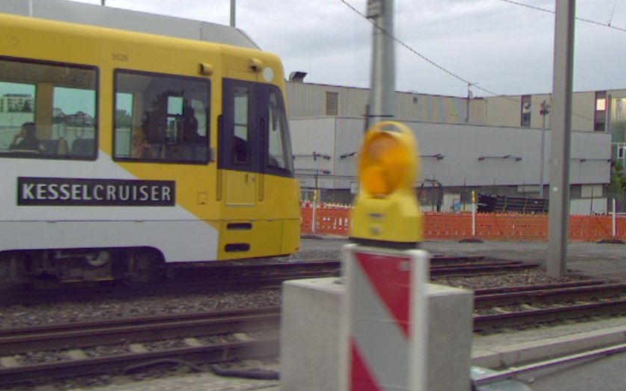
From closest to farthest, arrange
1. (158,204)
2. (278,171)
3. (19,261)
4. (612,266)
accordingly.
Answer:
1. (19,261)
2. (158,204)
3. (278,171)
4. (612,266)

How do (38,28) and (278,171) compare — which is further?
(278,171)

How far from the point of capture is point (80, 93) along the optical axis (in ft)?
29.5

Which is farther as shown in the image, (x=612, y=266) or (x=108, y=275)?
(x=612, y=266)

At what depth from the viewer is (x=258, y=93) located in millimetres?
10713

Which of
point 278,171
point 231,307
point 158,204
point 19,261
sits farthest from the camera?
point 278,171

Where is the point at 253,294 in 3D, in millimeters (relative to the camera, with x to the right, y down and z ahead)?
(-809, 1264, 9651)

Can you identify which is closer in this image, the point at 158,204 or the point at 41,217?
the point at 41,217

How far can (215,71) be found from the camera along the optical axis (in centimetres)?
1023

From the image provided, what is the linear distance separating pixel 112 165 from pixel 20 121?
2.53 metres

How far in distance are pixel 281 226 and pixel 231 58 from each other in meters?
2.58

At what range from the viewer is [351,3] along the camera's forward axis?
15.1 feet

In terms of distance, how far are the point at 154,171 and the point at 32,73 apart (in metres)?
2.99

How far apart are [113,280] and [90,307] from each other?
5.55 feet

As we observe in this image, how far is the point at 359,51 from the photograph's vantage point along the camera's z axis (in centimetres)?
465

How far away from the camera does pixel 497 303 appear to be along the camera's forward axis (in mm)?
9492

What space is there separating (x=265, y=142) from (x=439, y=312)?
683cm

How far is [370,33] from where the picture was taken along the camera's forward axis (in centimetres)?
453

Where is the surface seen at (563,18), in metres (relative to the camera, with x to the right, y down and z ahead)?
(4.69, -3.25, 14.72)

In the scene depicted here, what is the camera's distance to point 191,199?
33.0ft

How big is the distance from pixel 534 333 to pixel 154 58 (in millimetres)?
5680

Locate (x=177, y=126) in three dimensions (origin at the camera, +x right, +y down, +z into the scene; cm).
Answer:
(-206, -100, 1083)

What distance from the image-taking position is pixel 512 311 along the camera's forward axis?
975cm
